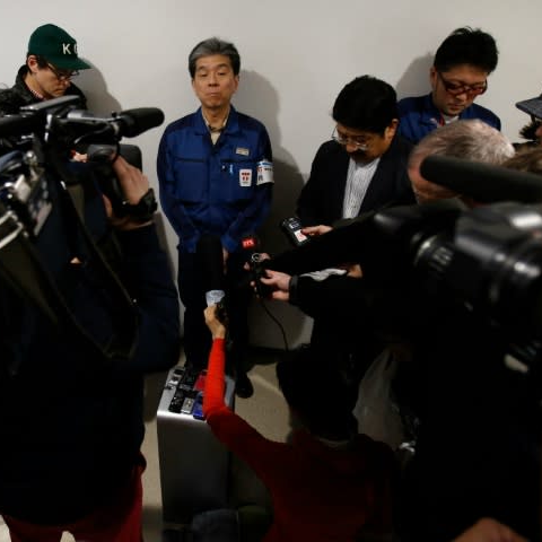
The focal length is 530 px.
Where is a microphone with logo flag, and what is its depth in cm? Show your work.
Location: (212, 271)
Edge pixels: (207, 235), (221, 321)
Apparent size = sqrt((221 - 207)^2 + (321 - 235)^2) = 87 px
Actual size: about 22.9 cm
Depth = focal length * actual size / apparent size = 530 * 22.9 / 87 = 139.5 cm
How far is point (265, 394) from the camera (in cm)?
163.6
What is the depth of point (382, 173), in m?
1.284
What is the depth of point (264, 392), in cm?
164.6
